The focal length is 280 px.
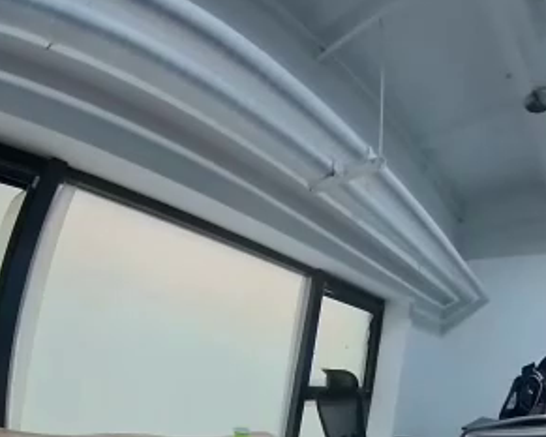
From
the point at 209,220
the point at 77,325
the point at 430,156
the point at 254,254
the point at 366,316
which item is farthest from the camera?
the point at 430,156

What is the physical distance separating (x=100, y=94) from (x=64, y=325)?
3.230 feet

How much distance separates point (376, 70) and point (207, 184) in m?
1.661

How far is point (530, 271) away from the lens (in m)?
2.341

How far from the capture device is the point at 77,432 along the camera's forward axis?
2.977 feet

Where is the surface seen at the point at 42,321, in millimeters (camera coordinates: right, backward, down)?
(-1027, -1006, 373)

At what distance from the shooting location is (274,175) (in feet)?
4.928

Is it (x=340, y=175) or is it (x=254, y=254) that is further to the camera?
(x=254, y=254)

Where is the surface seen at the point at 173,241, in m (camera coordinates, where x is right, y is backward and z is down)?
(-0.531, -1.499, 0.104)

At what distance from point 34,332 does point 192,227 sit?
3.020 ft

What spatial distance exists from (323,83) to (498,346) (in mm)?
2909

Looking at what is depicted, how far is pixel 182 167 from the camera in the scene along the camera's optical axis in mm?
1262

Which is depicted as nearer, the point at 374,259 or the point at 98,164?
the point at 98,164

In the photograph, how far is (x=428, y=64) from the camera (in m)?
1.951

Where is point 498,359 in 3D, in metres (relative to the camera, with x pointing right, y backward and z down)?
(2.324, -2.129, 1.272)

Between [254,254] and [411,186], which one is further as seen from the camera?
[411,186]

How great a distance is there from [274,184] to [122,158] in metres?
0.750

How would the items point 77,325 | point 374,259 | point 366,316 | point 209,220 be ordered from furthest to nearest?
point 366,316 → point 374,259 → point 209,220 → point 77,325

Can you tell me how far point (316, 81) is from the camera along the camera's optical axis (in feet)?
6.116

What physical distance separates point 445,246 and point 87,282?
2.084 metres

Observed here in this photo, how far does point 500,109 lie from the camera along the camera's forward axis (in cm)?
202.2

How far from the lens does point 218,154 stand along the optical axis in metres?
1.384

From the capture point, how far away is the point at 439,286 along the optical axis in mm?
2461
